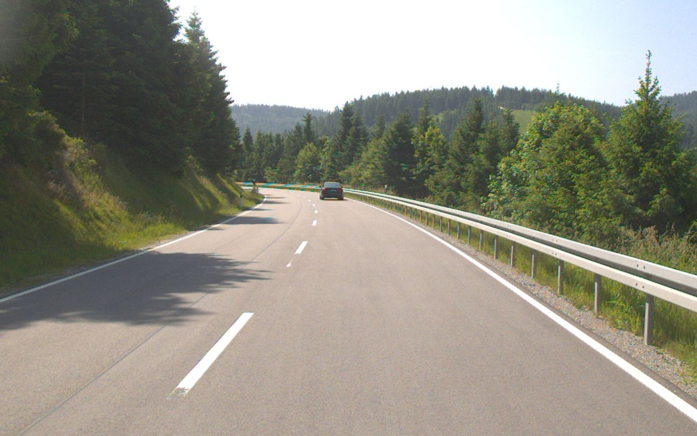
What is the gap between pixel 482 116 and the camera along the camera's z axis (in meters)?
66.7

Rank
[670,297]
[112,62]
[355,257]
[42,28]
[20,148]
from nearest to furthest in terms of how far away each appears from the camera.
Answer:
[670,297]
[355,257]
[42,28]
[20,148]
[112,62]

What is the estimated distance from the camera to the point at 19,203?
21.3 metres

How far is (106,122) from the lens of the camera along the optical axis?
1415 inches

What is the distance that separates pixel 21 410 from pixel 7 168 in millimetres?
19131

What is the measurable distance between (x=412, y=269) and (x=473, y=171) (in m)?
39.8

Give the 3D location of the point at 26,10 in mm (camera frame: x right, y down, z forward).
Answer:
(-7554, -4644, 20151)

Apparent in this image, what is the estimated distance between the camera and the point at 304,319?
966 cm

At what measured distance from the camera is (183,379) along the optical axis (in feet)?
22.3

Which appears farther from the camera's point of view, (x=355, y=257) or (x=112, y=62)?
(x=112, y=62)

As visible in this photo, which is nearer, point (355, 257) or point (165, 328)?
point (165, 328)

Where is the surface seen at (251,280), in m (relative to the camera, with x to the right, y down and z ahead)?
(-1.53, 0.94, 13.59)

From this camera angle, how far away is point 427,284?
13045mm

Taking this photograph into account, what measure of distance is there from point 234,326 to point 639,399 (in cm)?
458

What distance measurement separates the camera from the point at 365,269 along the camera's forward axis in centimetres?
1517

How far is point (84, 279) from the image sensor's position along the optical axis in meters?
14.6

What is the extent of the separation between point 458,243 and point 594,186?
7447 mm

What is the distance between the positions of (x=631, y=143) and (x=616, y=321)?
57.2 feet

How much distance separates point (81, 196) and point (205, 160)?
40643mm

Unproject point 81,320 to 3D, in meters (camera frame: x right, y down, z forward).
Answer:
(-3.08, 1.12, 10.04)

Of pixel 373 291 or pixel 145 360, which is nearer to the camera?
pixel 145 360

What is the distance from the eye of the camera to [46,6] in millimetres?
20414

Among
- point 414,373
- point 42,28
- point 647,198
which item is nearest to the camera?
point 414,373
